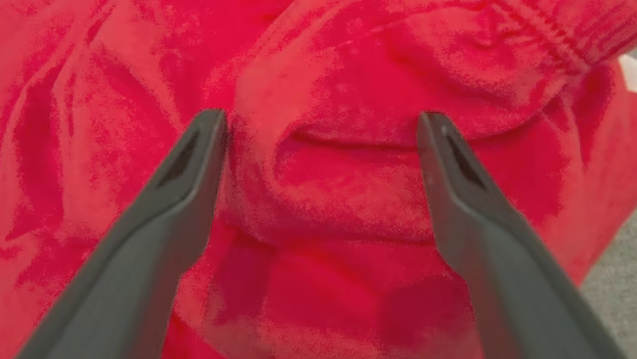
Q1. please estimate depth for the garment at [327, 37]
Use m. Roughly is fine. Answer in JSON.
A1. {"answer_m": 0.11}

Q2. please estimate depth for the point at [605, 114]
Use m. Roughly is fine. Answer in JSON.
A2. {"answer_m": 0.12}

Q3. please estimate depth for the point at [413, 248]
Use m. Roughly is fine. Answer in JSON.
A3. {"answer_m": 0.11}

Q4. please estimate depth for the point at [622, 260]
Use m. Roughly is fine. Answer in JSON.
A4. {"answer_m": 0.13}

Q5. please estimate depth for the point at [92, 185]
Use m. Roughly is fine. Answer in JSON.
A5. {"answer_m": 0.13}

